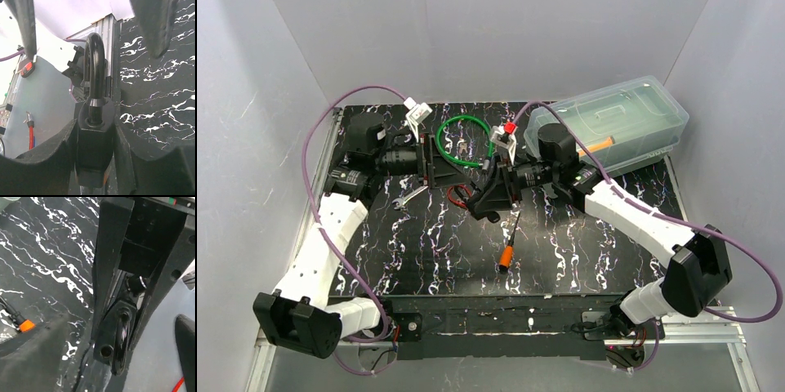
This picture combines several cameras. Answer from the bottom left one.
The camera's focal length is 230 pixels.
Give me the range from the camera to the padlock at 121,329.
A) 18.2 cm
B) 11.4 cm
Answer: A)
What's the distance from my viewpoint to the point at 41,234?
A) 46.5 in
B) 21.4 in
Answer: B)
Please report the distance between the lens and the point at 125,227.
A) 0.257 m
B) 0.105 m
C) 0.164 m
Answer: C)
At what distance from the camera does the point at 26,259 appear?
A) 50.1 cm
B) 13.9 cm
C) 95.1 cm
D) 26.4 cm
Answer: A)
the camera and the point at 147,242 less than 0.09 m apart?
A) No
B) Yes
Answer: A)
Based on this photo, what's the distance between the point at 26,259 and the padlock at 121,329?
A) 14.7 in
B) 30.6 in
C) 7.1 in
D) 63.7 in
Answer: A)
